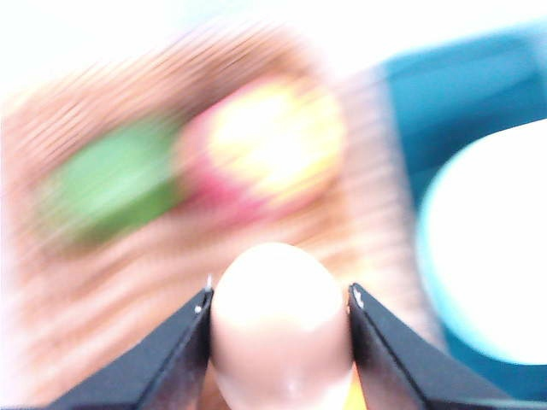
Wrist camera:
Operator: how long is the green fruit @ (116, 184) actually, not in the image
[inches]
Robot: Around 3.5 inches.
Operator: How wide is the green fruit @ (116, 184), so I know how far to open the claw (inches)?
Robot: Around 2.1 inches.
